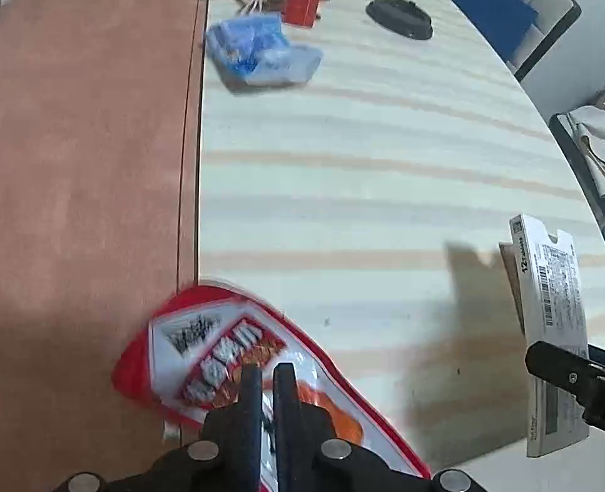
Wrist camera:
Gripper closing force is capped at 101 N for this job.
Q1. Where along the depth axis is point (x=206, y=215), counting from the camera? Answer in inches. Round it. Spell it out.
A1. nine inches

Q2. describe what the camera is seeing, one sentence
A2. A black gripper is over a red and white snack packet on a striped tabletop, with a white box at the right and a crumpled blue packet further back.

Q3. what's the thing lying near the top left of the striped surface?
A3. a crumpled blue plastic packet

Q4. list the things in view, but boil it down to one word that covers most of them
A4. Packaging

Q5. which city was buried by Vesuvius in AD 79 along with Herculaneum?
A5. Pompeii

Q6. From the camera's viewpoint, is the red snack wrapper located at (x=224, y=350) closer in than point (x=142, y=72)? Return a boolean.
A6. true

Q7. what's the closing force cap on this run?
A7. The closing force is capped at 101 N.

